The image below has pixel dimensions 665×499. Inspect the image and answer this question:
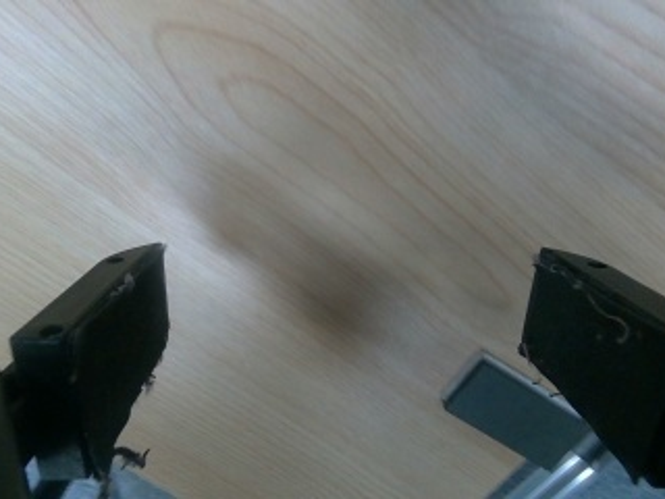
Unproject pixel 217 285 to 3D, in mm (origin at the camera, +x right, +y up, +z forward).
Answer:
(-34, -11, 132)

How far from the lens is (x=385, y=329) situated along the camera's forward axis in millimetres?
138

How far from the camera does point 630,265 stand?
0.444 ft

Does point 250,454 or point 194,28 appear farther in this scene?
point 250,454

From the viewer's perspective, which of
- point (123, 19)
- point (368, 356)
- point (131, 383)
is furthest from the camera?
point (368, 356)

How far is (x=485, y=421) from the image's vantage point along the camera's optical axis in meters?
0.144

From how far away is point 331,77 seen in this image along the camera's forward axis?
118 millimetres

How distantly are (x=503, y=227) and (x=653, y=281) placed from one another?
48mm

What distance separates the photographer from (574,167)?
12.7cm

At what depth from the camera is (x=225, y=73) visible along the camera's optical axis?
0.116 m

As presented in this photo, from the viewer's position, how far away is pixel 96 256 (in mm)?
128

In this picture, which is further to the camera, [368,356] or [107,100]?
[368,356]

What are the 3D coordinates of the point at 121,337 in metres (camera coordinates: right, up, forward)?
(-0.036, -0.015, 0.075)

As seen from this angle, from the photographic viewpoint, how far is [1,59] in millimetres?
112

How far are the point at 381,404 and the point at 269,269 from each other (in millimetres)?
57

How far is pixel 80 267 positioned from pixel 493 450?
14.3 centimetres

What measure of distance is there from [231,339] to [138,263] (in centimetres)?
5.8
